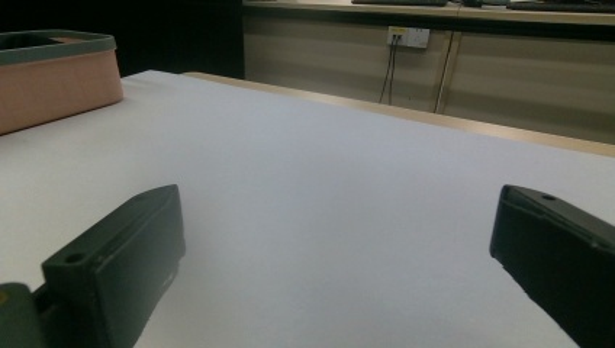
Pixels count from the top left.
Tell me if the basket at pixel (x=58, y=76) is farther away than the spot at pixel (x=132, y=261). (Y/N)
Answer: Y.
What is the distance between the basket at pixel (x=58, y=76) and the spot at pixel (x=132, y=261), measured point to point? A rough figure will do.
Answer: 45 centimeters.
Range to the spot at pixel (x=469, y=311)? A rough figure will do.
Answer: 18 centimeters.
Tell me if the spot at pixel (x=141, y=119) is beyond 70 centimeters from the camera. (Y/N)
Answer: N.
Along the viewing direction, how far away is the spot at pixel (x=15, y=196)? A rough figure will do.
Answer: 27 centimeters.
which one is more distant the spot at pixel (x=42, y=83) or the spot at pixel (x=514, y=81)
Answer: The spot at pixel (x=514, y=81).
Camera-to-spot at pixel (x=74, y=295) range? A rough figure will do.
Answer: 6 centimeters.
